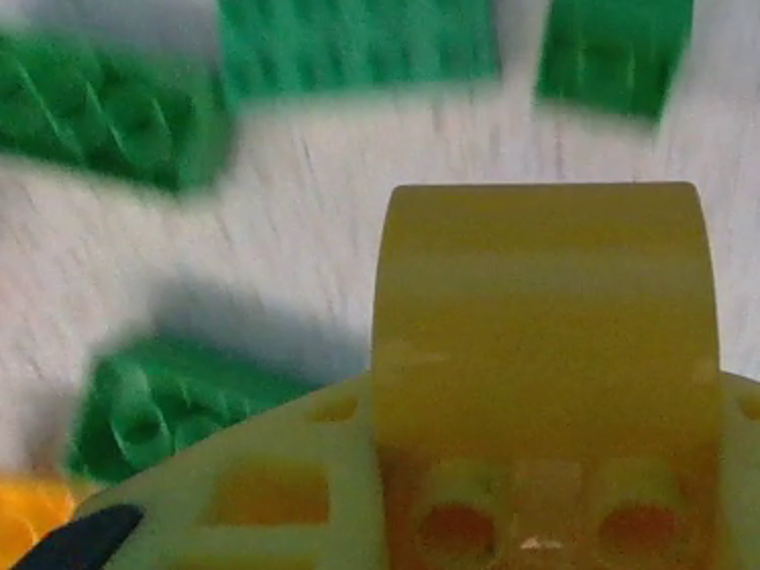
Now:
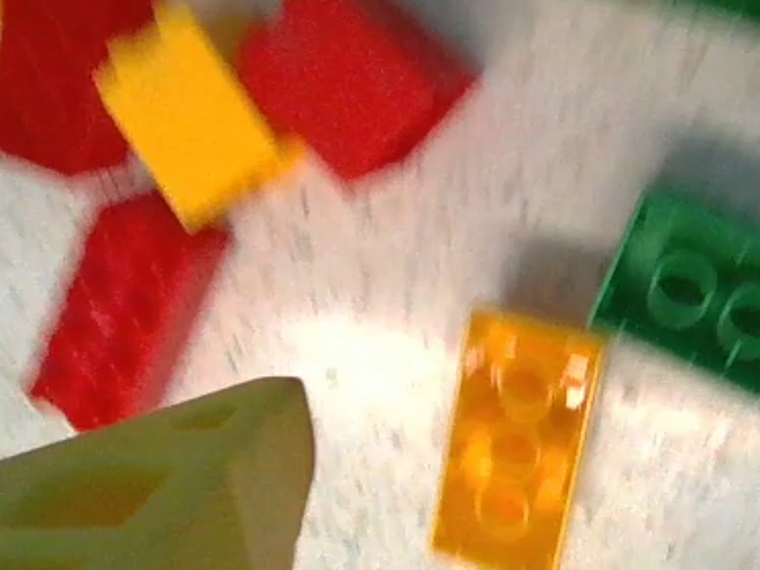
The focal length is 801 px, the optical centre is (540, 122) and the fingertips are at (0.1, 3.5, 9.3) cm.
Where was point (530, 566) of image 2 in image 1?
out of view
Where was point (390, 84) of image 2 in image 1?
out of view
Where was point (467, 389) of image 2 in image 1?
out of view
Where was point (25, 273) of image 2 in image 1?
out of view
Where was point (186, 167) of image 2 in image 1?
out of view
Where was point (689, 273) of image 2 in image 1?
[153, 417]
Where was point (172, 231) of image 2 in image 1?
out of view
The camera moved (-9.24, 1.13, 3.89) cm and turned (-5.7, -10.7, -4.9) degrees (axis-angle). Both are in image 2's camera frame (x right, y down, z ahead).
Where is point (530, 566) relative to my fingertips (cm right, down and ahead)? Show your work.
Match in image 1: out of view, so can't triangulate
Depth by eye ≈ 18.5 cm
Right of the camera = (x − centre x) × depth ÷ focal length = (530 − 540) × 18.5 ÷ 801 = -0.2 cm
Down from the camera = (y − centre y) × depth ÷ focal length = (566 − 122) × 18.5 ÷ 801 = 10.3 cm
Offset = (right, down, depth) − fingertips = (-0.2, 10.3, 18.5) − (0.1, 3.5, 9.3) = (-0.3, 6.8, 9.2) cm
If I closed now, would that point be between the fingertips? no
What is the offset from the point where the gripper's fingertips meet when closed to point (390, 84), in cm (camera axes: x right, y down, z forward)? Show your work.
Match in image 1: out of view, so can't triangulate
Depth by eye ≈ 16.7 cm
Right of the camera = (x − centre x) × depth ÷ focal length = (390 − 540) × 16.7 ÷ 801 = -3.1 cm
Down from the camera = (y − centre y) × depth ÷ focal length = (84 − 122) × 16.7 ÷ 801 = -0.8 cm
Offset = (right, down, depth) − fingertips = (-3.1, -0.8, 16.7) − (0.1, 3.5, 9.3) = (-3.2, -4.3, 7.4) cm
If I closed now, would that point be between the fingertips? no
